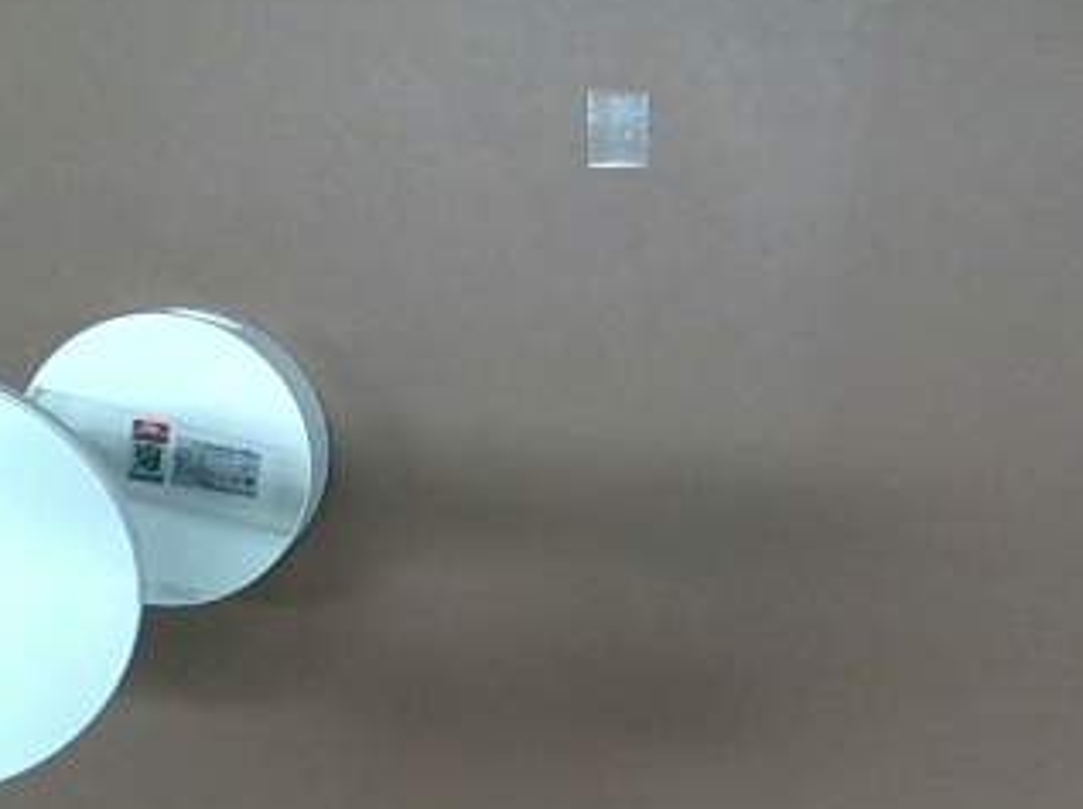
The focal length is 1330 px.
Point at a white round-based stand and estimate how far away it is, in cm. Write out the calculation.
Pixel: (196, 407)
Endpoints: (128, 314), (269, 564)
Apparent size = √((269 - 128)² + (564 - 314)²) = 287 px
Physical size ≈ 11.1 cm
Distance = focal length × physical size / apparent size = 1330 × 11.1 / 287 = 51.4 cm
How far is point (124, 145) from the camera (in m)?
0.528
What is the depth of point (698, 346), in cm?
54.4
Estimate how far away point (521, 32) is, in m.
0.520
